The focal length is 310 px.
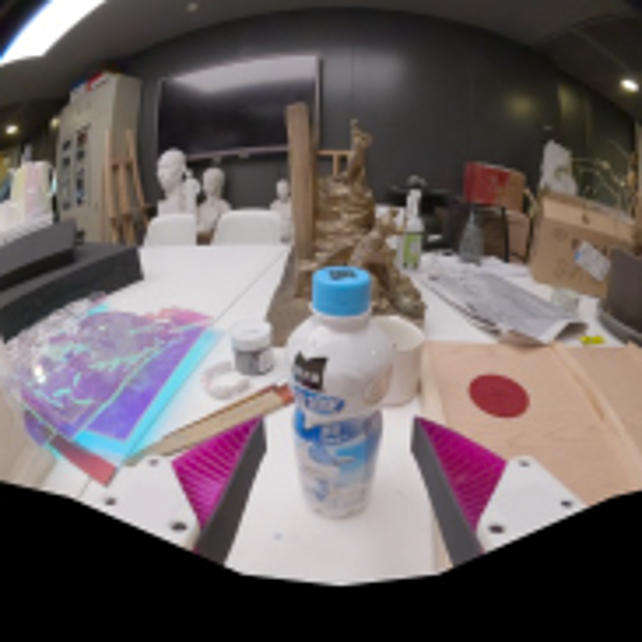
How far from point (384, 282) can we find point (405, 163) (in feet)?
6.985

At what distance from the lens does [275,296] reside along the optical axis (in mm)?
602

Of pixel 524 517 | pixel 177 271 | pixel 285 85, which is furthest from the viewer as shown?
pixel 285 85

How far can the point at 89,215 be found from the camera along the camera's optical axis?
1.923 metres

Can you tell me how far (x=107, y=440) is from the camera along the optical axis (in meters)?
0.260

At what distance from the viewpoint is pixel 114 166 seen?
200.3 cm

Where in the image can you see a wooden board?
[598, 408]

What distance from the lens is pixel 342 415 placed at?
0.526ft

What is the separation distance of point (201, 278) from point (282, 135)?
188.5 centimetres

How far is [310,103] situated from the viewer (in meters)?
1.964

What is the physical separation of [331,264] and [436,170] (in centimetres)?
217.5

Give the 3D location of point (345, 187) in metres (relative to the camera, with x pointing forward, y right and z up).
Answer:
(0.592, 0.048, 0.276)

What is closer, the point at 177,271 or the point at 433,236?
the point at 177,271

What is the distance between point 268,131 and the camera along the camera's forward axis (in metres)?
2.088

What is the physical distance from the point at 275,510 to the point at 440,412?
202mm

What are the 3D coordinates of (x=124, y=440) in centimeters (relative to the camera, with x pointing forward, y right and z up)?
(23.7, -19.5, -11.9)

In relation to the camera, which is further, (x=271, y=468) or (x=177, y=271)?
(x=177, y=271)

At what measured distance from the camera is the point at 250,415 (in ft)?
1.103

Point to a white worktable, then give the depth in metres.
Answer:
(370, 520), 0.219 metres
